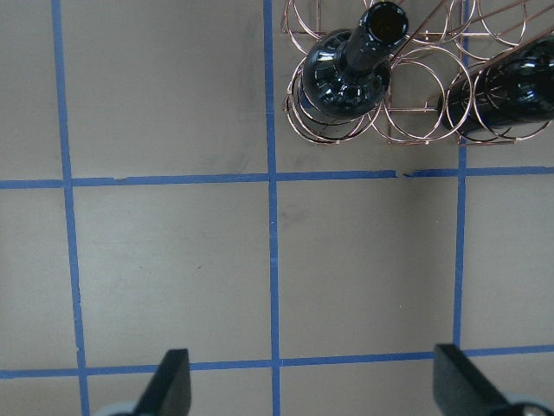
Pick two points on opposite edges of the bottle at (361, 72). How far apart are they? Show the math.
True span ≈ 6.5 cm
Endpoints: (335, 30), (379, 101)
Span in the image = sqrt((379 - 335)^2 + (101 - 30)^2) = 84 px
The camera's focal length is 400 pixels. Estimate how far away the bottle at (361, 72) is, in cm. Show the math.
Distance = focal length * true span / span in the image = 400 * 6.5 / 84 = 31.0 cm
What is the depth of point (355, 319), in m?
0.512
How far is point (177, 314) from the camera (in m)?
0.500
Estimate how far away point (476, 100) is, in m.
0.384
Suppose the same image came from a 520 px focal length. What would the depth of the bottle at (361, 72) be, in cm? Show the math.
Distance = focal length * true span / span in the image = 520 * 6.5 / 84 = 40.2 cm
